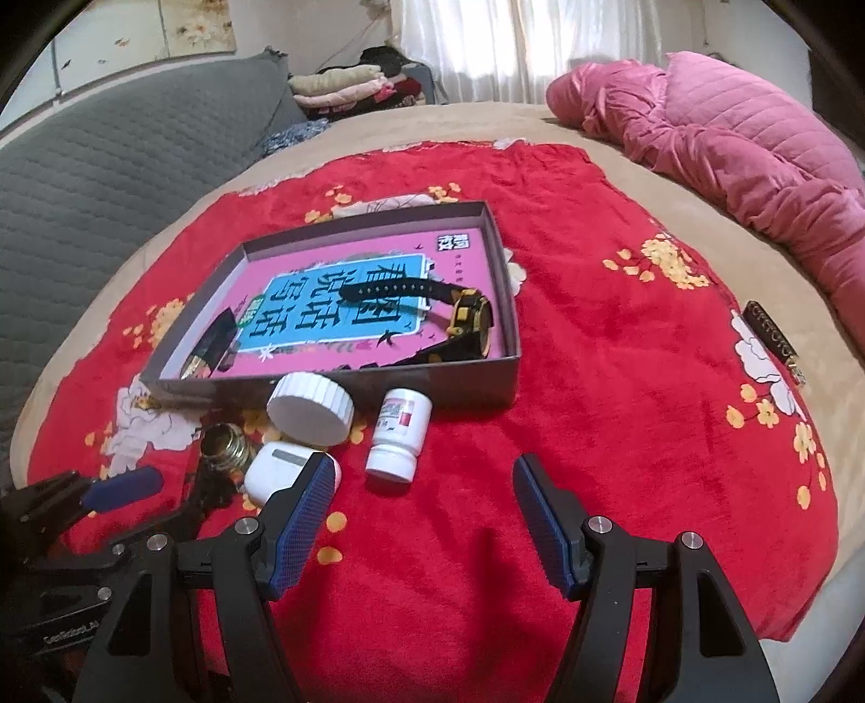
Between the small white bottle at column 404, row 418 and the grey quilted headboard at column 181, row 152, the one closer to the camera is the small white bottle.
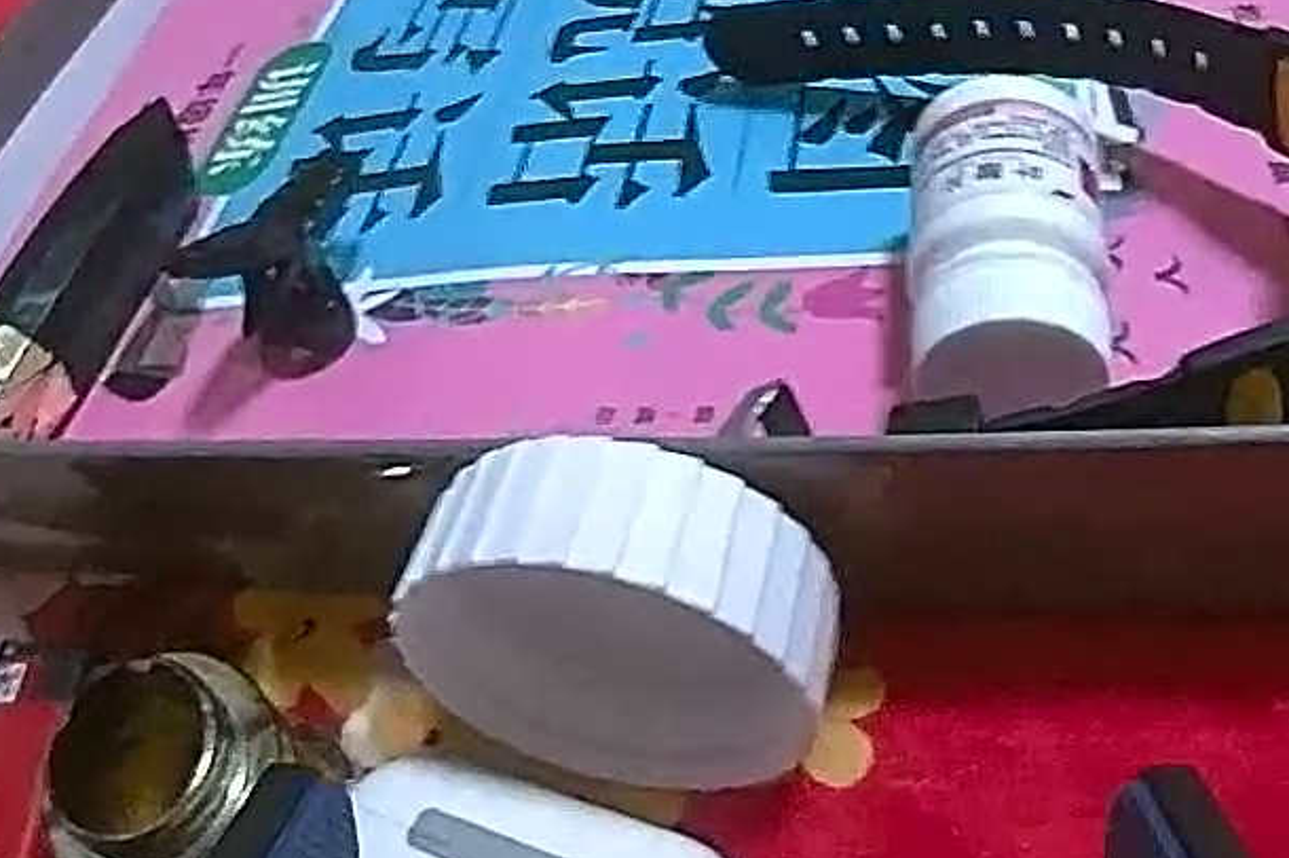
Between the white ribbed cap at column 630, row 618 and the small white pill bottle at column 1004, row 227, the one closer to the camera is the white ribbed cap.
